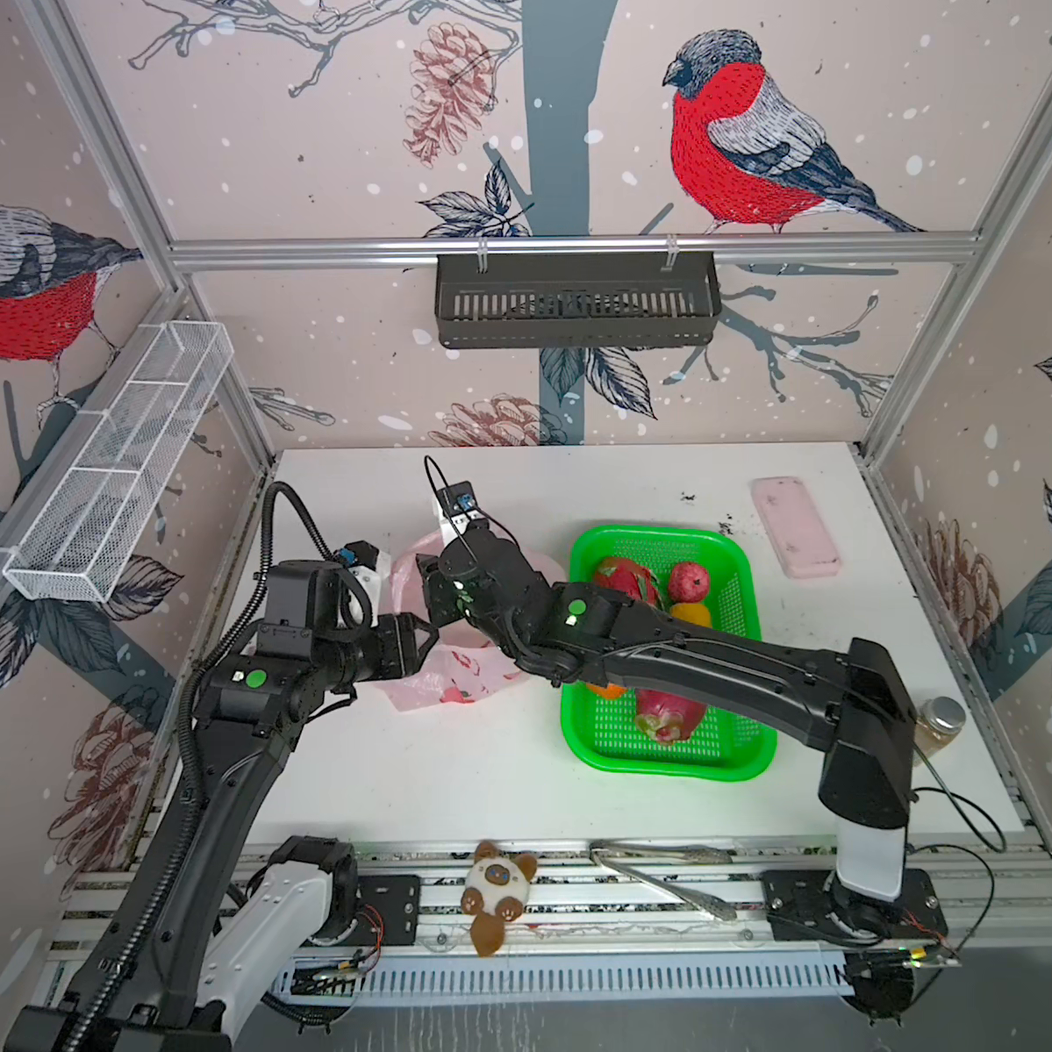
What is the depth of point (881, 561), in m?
1.09
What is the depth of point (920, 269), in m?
1.01
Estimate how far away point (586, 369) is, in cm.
117.3
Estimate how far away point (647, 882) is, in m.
0.77
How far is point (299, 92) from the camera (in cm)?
83.5
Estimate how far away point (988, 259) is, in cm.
95.7
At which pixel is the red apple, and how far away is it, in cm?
(689, 580), 97.2 cm
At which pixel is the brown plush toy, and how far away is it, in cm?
(497, 886), 73.6 cm
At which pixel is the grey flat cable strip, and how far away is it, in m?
(606, 851), 0.799 m
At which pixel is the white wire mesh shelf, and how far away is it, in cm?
(130, 441), 82.7 cm
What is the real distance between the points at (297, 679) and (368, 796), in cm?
39.6
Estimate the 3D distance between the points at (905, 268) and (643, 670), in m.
0.86
